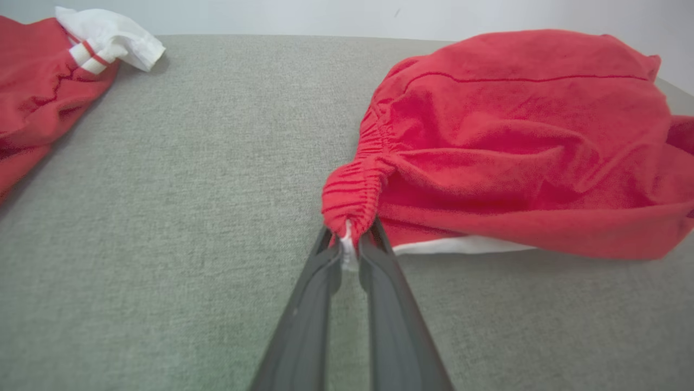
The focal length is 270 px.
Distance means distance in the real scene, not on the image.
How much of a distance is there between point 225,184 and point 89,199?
0.072 m

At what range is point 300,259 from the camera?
0.130 metres

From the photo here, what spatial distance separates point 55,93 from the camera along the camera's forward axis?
16.5 centimetres

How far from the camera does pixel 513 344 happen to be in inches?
4.73

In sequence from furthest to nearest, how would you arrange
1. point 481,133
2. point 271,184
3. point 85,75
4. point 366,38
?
point 366,38 → point 85,75 → point 271,184 → point 481,133

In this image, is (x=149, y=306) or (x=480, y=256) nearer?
(x=149, y=306)

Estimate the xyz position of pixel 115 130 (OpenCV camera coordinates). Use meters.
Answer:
(-0.155, -0.051, 0.172)

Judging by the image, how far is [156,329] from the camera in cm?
10.7

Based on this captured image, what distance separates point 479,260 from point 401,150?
7.3 cm

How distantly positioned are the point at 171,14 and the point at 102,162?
438 millimetres

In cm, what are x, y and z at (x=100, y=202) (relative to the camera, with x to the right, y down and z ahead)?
(-13.3, -0.2, 13.7)

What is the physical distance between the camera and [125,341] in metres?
0.103

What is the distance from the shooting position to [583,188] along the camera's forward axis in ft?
0.443

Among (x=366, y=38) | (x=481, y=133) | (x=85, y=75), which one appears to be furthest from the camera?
(x=366, y=38)

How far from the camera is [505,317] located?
0.126 m

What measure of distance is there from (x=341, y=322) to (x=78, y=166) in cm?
17.7

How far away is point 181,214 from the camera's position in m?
0.138

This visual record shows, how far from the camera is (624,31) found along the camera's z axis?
0.614 meters

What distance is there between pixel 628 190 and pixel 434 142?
0.360 ft

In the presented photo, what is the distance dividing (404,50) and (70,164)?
12.72 inches

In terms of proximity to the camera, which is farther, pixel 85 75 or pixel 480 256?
pixel 85 75

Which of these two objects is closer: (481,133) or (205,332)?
(205,332)

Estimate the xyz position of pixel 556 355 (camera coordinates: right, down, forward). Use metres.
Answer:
(0.099, 0.070, 0.119)
